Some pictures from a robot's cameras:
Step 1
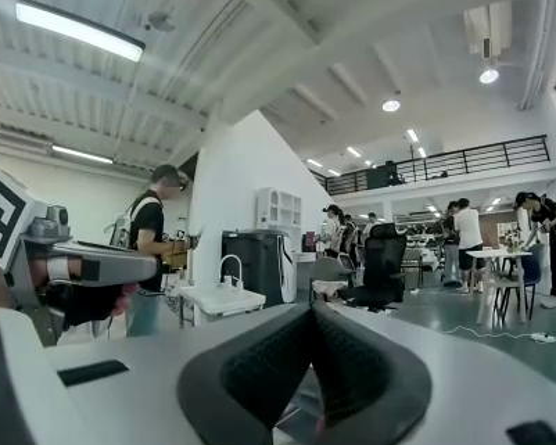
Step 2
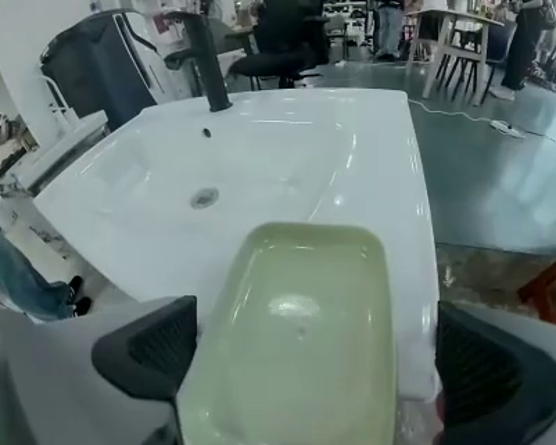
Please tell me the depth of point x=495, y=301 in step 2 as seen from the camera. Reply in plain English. I'd say 0.45 m.
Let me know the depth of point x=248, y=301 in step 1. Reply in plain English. 1.54 m from the camera.
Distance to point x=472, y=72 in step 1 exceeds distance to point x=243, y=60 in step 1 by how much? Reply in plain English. Roughly 1.72 m.
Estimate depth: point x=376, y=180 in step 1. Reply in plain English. Looks like 6.25 m.
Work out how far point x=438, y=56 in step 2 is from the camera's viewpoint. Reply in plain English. Looks like 1.00 m.
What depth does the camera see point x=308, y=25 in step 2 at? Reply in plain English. The camera is 0.81 m from point x=308, y=25 in step 2.
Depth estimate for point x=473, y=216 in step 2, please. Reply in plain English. 0.61 m, roughly.
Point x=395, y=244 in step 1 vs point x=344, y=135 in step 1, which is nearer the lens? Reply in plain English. Going with point x=395, y=244 in step 1.
